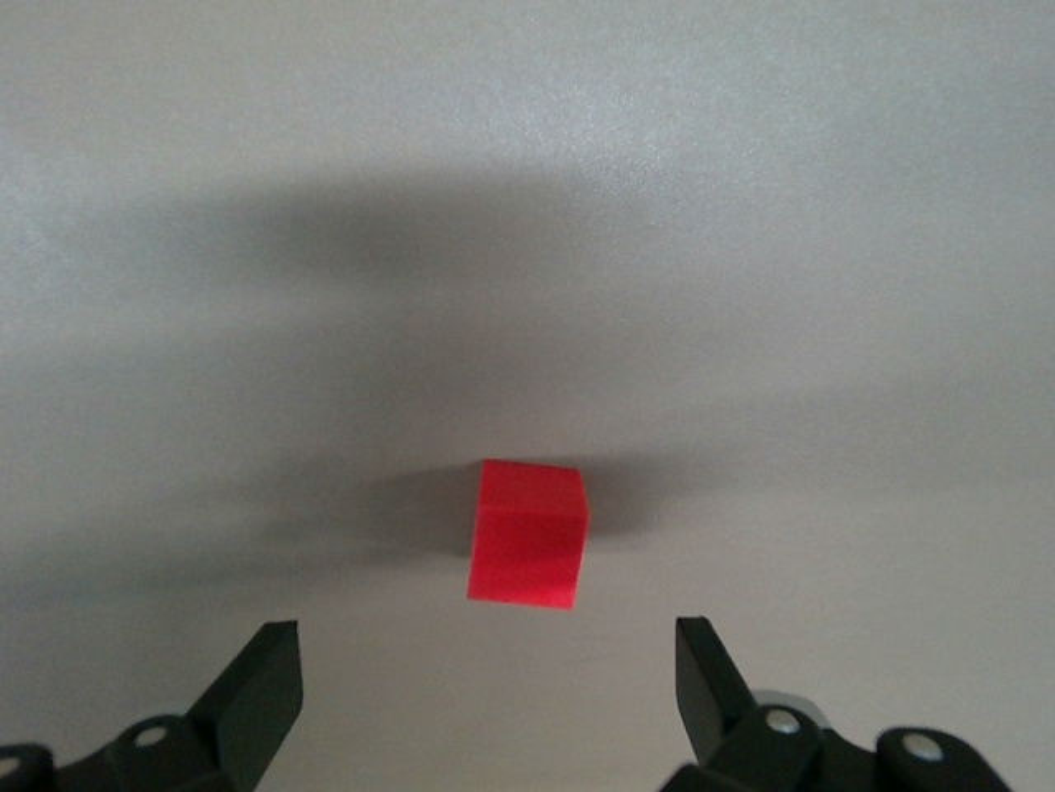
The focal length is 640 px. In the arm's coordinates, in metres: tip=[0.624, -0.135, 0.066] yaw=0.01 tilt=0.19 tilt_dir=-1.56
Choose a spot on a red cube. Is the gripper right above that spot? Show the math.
Red cube: pixel (533, 512)
Spot straight below the gripper: (495, 551)
Offset right in the image ≈ 0.011 m
Offset up in the image ≈ 0.013 m
Image right, in the arm's axes = (cos(yaw), sin(yaw)) = (cos(0.01), sin(0.01)) = (1.000, 0.010)
Image up, in the arm's axes = (-sin(yaw), cos(yaw)) = (-0.010, 1.000)
Move = offset right * image right + offset up * image up = 0.011 * (1.000, 0.010) + 0.013 * (-0.010, 1.000) = (0.011, 0.013) m
Goal = tip + move = (0.624, -0.135) + (0.011, 0.013) = (0.635, -0.122) m
Length of the move = sqrt(0.011^2 + 0.013^2) = 0.017 m
Lined up (within 0.02 m)? 0.017 < 0.02, so yes
